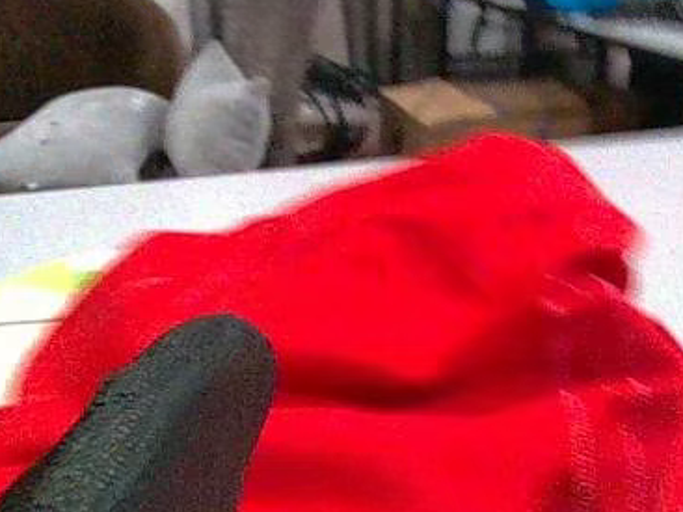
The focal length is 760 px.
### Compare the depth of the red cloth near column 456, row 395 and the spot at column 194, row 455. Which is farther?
The red cloth near column 456, row 395, it's more distant.

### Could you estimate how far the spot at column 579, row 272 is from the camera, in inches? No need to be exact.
Around 6in.

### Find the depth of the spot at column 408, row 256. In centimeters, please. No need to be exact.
Around 17cm.

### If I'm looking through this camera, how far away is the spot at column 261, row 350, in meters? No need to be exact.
I'd say 0.10m.

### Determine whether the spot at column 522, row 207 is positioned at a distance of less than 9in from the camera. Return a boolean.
true

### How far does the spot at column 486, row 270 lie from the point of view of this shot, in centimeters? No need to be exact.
16cm.

